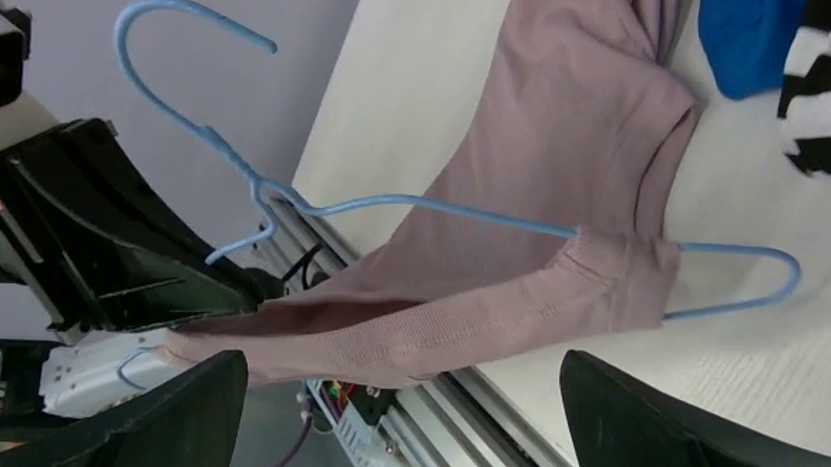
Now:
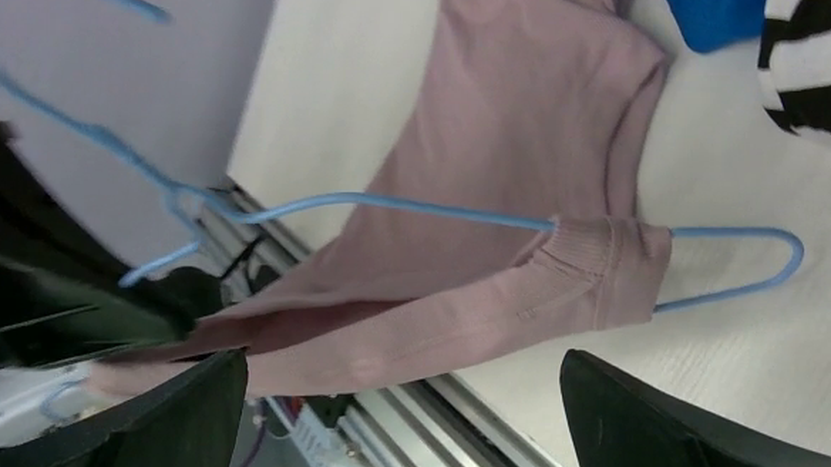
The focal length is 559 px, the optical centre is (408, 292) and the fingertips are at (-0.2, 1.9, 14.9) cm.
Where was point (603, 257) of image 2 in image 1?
[618, 263]
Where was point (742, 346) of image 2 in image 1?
[751, 360]
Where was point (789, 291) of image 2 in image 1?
[794, 312]
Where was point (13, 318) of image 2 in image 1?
[110, 288]
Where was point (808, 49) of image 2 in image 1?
[821, 103]
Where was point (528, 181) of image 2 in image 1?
[565, 206]
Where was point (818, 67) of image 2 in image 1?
[830, 119]
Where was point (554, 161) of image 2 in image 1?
[590, 190]
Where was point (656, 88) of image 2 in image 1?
[688, 130]
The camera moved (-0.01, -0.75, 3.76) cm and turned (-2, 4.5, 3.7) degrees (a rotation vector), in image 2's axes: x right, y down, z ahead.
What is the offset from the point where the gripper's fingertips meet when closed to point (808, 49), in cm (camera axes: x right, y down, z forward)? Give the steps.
Match in image 1: (821, 103)
Lens distortion: small
Without the rotation = (821, 103) rotated by (2, -4.5, -3.7) degrees = (749, 67)
Disparity in x = 749 − 808 = -59 px
Pixels from centre = 749 − 408 = 341 px
Depth = (focal length × move right − pixels from centre × move ahead) ÷ disparity = (559 × (-0.01) − 341 × 3.76) ÷ (-59) = (-5.59 − 1282.16) ÷ (-59) = -1287.75 ÷ (-59) = 21.8 cm
Right of the camera ≈ 15.8 cm
Down from the camera ≈ -9.7 cm
From the fingertips = (right, down, depth) − fingertips = (15.8, -9.7, 21.8) − (-0.2, 1.9, 14.9) = (16.0, -11.6, 6.9) cm
Is that point where the fingertips would close? no
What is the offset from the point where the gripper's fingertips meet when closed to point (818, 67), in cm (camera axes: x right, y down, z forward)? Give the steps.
Match in image 1: (830, 119)
Lens distortion: small
Without the rotation = (830, 119) rotated by (2, -4.5, -3.7) degrees = (757, 83)
Disparity in x = 757 − 818 = -61 px
Pixels from centre = 757 − 408 = 349 px
Depth = (focal length × move right − pixels from centre × move ahead) ÷ disparity = (559 × (-0.01) − 349 × 3.76) ÷ (-61) = (-5.59 − 1312.24) ÷ (-61) = -1317.83 ÷ (-61) = 21.6 cm
Right of the camera ≈ 16.1 cm
Down from the camera ≈ -8.8 cm
From the fingertips = (right, down, depth) − fingertips = (16.1, -8.8, 21.6) − (-0.2, 1.9, 14.9) = (16.3, -10.7, 6.7) cm
Is that point where the fingertips would close? no
